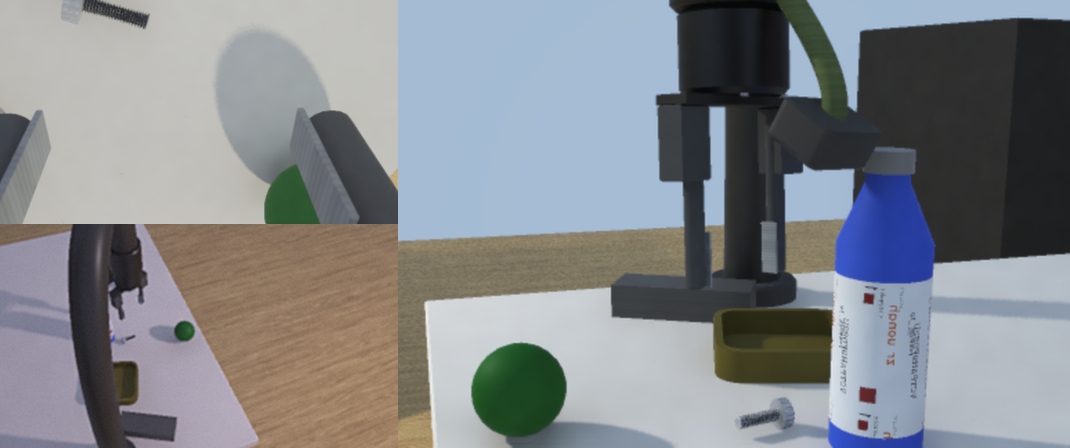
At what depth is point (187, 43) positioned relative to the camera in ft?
0.618

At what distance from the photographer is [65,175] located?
0.728 feet

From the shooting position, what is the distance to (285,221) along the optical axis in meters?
0.197

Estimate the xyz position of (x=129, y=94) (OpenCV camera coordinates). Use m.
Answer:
(-0.036, -0.009, 0.200)

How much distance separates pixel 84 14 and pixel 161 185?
4.30 inches

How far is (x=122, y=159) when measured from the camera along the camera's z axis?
22.0 cm

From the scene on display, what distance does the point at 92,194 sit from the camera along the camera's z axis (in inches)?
9.09

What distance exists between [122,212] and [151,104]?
0.257 feet

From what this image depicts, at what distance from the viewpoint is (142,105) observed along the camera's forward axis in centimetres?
20.4

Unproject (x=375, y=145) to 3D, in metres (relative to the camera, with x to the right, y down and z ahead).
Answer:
(0.101, 0.020, 0.232)

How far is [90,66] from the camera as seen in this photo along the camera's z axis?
0.189m

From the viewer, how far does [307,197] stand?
193 millimetres

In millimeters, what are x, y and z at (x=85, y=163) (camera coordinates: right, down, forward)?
(-64, 29, 219)

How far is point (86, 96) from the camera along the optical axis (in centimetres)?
19.8
